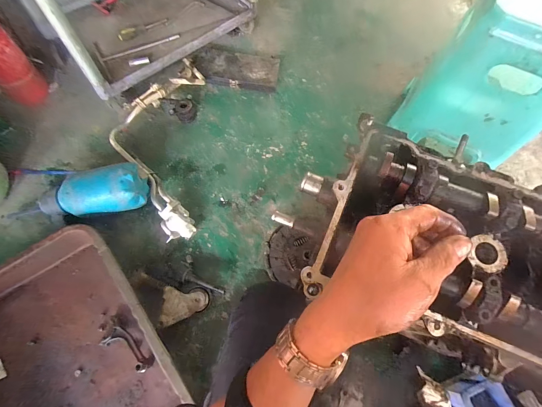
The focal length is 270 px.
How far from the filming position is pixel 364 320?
0.614 feet

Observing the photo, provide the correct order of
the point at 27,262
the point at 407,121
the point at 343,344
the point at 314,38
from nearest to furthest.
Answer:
the point at 343,344 < the point at 27,262 < the point at 407,121 < the point at 314,38

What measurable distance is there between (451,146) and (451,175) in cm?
65.8

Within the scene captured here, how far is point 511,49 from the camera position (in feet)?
2.03

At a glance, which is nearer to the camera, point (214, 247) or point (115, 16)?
point (214, 247)

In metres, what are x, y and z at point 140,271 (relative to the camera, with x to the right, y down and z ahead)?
(-0.350, 0.183, 0.734)

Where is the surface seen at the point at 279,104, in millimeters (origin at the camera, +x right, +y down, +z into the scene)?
(33, -374, 1034)

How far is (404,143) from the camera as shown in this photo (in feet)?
1.07

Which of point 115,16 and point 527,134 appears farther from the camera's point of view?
point 115,16

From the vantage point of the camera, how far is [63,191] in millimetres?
733

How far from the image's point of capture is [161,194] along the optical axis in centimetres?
79.1

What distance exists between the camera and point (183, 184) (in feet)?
2.91

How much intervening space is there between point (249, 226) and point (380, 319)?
26.39 inches

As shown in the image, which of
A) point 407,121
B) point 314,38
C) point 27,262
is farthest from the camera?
point 314,38

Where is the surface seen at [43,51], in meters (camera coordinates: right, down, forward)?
(-0.761, -0.509, 0.920)

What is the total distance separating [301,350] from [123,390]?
0.71 meters

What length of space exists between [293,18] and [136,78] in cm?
75.7

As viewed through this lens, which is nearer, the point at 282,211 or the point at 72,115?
the point at 282,211

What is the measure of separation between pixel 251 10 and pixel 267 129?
470 millimetres

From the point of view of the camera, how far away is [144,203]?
0.79m

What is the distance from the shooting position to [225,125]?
973 millimetres

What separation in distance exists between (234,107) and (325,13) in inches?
28.31

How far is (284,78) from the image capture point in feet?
3.57
